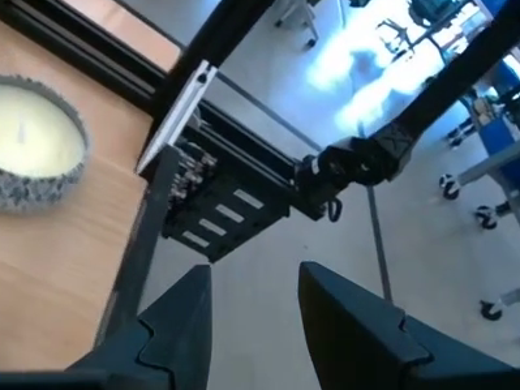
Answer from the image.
how far ahead of the gripper tips is the round candles located at (16, 141) along its axis
0.092 metres
For the round candles located at (16, 141), what's the left/right correction for the gripper?
0.100 metres to the left
